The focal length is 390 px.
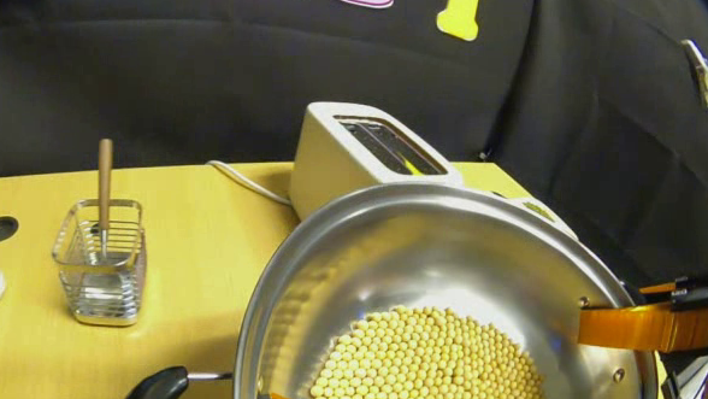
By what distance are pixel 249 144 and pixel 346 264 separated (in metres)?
0.581

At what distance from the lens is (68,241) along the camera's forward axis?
0.271m

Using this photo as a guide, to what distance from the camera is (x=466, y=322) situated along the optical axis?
261 millimetres

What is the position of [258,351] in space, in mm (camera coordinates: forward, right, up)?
(127, -31, -62)

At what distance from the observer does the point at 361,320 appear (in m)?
0.234

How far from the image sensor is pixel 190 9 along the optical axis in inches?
20.66

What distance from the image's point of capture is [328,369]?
197mm

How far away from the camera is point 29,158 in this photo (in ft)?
1.575

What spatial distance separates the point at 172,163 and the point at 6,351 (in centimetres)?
51.0

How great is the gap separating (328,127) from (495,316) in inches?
11.85

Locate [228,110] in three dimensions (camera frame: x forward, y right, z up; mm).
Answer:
(671, -222, 191)

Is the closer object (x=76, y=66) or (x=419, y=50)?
(x=76, y=66)

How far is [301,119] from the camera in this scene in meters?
0.775

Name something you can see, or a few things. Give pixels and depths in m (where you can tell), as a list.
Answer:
- pot [448,316]: 0.260 m
- wire basket [101,277]

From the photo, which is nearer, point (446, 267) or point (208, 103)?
point (446, 267)

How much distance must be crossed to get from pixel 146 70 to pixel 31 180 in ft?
0.936

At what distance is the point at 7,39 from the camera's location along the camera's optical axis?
35.8 cm

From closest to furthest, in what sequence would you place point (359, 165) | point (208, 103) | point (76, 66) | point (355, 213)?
point (355, 213) → point (359, 165) → point (76, 66) → point (208, 103)
